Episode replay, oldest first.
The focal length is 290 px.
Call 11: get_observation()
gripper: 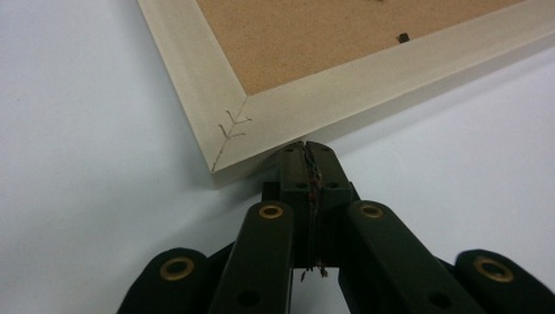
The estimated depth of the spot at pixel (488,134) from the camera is 16 cm.
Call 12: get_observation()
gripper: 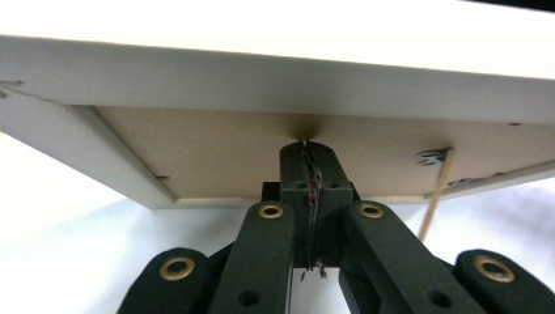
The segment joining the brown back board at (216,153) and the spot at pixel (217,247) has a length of 11 cm.
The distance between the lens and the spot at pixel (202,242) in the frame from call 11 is 13 cm.
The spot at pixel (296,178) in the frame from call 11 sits 8 cm from the camera.
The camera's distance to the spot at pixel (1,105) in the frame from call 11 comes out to 15 cm.
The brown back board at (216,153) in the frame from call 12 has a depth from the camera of 13 cm.
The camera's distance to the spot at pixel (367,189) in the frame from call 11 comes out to 14 cm.
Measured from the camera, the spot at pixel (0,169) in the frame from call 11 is 14 cm away.
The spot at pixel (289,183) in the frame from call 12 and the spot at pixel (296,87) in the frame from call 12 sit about 3 cm from each other.
